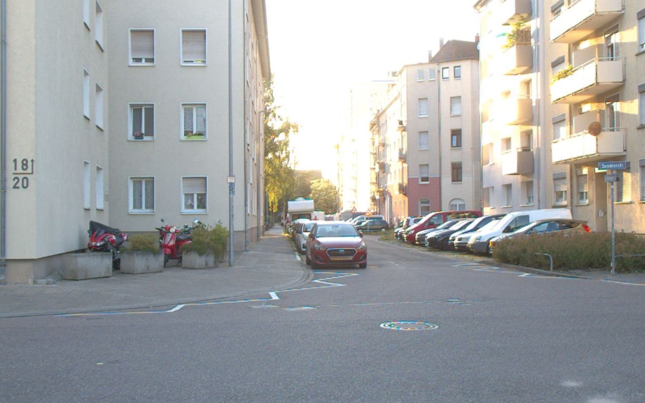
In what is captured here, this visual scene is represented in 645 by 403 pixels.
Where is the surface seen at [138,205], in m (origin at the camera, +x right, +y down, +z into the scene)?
(-8.19, 0.15, 34.35)

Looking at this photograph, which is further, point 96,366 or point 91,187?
point 91,187

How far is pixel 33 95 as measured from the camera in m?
17.4

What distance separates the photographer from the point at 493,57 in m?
51.4

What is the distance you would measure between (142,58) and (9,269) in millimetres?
18710

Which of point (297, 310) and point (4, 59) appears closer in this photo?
point (297, 310)

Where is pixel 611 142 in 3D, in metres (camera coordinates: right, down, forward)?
(12.01, -2.31, 32.69)

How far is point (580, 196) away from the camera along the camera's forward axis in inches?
1501

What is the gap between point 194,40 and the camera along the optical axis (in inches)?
1363

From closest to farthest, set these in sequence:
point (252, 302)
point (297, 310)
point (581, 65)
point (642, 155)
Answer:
point (297, 310)
point (252, 302)
point (642, 155)
point (581, 65)

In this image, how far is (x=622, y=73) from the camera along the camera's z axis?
107ft

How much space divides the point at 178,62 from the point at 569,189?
785 inches

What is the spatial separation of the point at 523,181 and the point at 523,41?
7.69 metres

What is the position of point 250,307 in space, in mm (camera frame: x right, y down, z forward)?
(-1413, 1985, 15196)

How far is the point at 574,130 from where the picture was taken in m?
35.3

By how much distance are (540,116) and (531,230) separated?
45.3ft

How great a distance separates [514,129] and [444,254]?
1254cm

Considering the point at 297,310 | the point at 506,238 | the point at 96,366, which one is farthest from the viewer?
the point at 506,238

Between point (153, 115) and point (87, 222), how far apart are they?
11203mm

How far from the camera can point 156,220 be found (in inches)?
1339

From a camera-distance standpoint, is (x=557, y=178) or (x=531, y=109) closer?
(x=557, y=178)

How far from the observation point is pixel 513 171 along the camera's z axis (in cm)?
4447

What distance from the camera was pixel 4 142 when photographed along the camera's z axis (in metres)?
17.2
